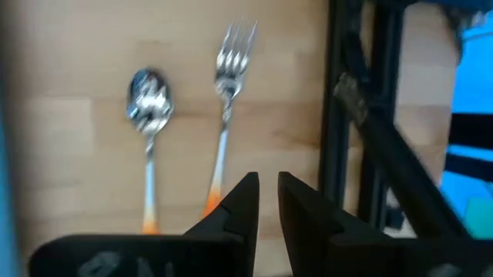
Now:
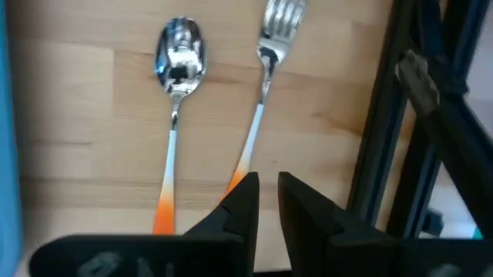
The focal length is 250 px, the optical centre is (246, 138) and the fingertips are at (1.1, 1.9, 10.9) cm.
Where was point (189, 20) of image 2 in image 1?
[153, 69]
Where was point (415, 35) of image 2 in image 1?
[344, 60]
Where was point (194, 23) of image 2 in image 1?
[158, 71]
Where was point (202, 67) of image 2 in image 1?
[169, 106]
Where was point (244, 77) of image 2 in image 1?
[207, 110]
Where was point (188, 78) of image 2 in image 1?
[157, 118]
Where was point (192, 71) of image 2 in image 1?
[161, 112]
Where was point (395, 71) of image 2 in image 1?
[335, 91]
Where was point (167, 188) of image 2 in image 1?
[149, 214]
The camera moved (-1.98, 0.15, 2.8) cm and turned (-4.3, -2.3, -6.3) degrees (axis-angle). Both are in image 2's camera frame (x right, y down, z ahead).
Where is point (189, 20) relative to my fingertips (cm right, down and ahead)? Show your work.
In image 1: (153, 69)
Lens distortion: small
Corrected for the turn = (153, 69) rotated by (4.3, 2.3, 6.3) degrees = (171, 40)
Shift in y = 40 - 20 = 20 px
Pixels from centre = 40 - 138 = -98 px
Depth = (focal length * move down - pixels from centre * move ahead) / shift = (250 * 0.15 - (-98) * 2.8) / 20 = (37.5 - (-274.4)) / 20 = 311.9 / 20 = 15.6 cm
Right of the camera = (x - centre x) * depth / focal length = (189 - 246) * 15.6 / 250 = -3.6 cm
Down from the camera = (y - centre y) * depth / focal length = (20 - 138) * 15.6 / 250 = -7.4 cm
From the fingertips = (right, down, depth) - fingertips = (-3.6, -7.4, 15.6) - (1.1, 1.9, 10.9) = (-4.7, -9.3, 4.7) cm
Would closing now pinch that exact spot? no
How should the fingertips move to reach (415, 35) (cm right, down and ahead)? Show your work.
In image 1: (344, 60)
Lens distortion: small
Corrected for the turn = (344, 60) rotated by (4.3, 2.3, 6.3) degrees = (368, 50)
Shift in x = 368 - 415 = -47 px
Pixels from centre = 368 - 246 = 122 px
Depth = (focal length * move right - pixels from centre * move ahead) / shift = (250 * (-1.98) - 122 * 2.8) / (-47) = (-495 - 341.6) / (-47) = -836.6 / (-47) = 17.8 cm
Right of the camera ~ 12.3 cm
Down from the camera ~ -7.5 cm
From the fingertips = (right, down, depth) - fingertips = (12.3, -7.5, 17.8) - (1.1, 1.9, 10.9) = (11.2, -9.4, 6.9) cm
Would closing now pinch that exact spot? no
